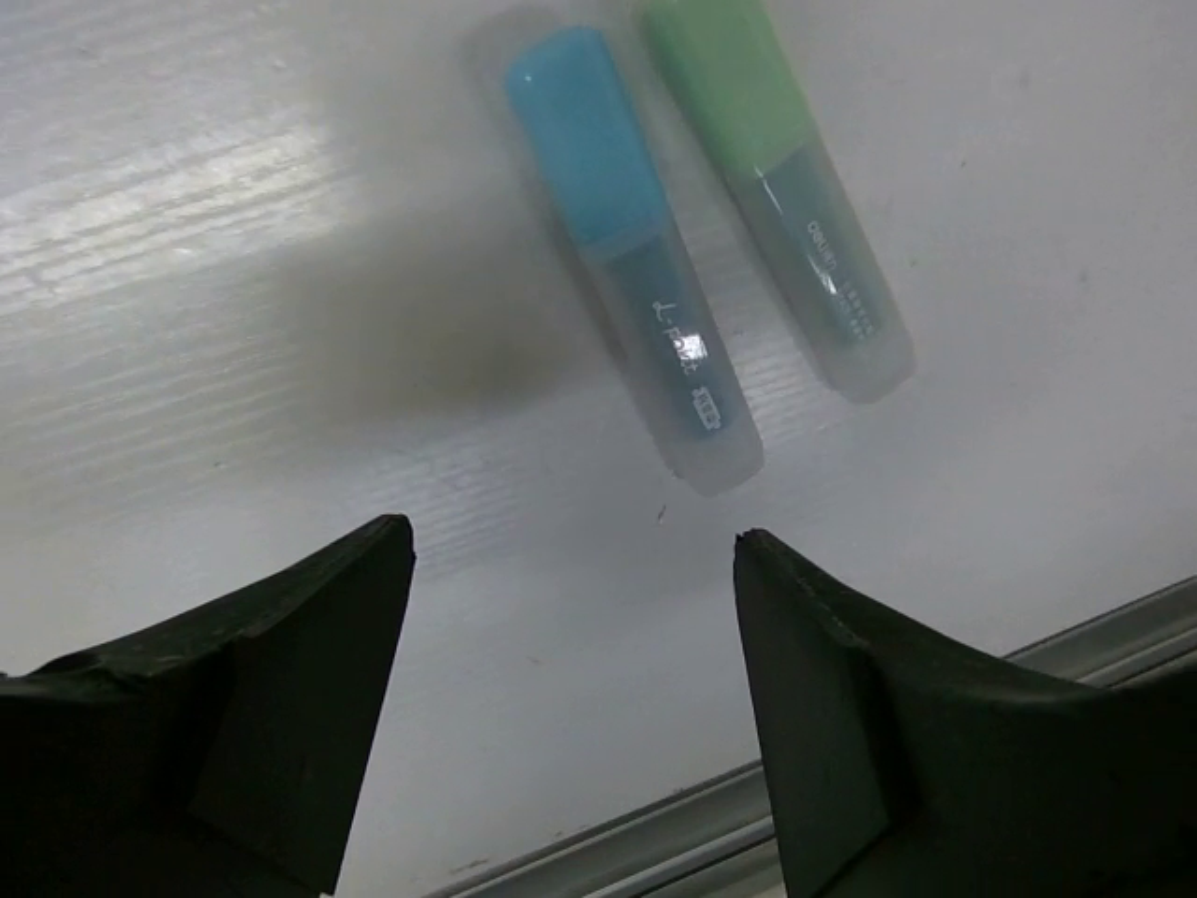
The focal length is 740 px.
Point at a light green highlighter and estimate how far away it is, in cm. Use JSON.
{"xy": [721, 57], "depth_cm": 15.7}
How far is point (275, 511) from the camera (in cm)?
18.4
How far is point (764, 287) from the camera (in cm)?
19.3
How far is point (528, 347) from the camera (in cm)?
18.4
